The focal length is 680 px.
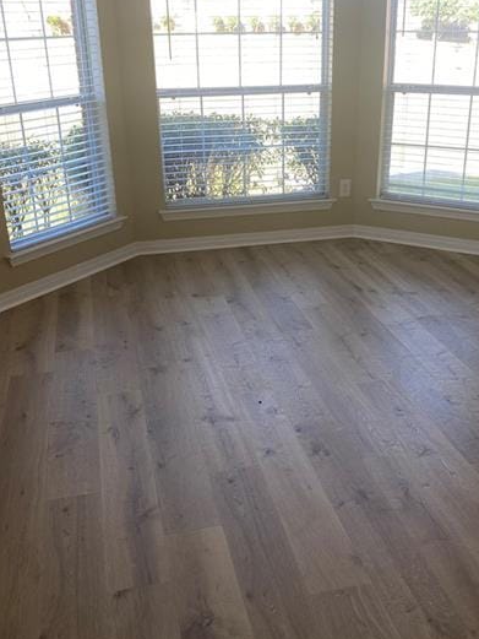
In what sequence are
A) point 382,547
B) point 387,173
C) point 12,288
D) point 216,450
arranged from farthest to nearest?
point 387,173
point 12,288
point 216,450
point 382,547

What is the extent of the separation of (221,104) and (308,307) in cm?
157

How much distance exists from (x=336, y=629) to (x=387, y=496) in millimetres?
605

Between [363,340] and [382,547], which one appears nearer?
[382,547]

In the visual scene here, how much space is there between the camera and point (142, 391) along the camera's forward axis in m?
3.07

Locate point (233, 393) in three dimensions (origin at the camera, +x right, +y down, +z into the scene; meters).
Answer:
(-0.03, 0.33, 3.03)

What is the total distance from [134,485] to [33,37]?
8.47ft

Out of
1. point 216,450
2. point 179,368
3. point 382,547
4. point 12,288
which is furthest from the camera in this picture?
point 12,288

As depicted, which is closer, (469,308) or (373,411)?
(373,411)

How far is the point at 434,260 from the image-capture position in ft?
14.8

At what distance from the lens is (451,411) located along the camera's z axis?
283 cm

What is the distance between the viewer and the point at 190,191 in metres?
4.72

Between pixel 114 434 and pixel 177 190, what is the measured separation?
2353 millimetres

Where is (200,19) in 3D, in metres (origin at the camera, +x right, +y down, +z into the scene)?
(-0.24, -1.86, 4.27)

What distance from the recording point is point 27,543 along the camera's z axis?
2206 millimetres

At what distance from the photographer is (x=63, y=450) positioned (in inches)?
105

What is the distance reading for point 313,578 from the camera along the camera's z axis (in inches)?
79.6

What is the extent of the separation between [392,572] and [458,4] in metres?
3.49

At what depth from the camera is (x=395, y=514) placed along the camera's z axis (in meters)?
2.26

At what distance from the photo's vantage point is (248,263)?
4.57 meters

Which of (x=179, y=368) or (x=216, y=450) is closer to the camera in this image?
(x=216, y=450)

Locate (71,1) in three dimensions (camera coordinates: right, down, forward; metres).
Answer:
(-0.95, -1.80, 3.93)

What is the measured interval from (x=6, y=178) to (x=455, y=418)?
105 inches
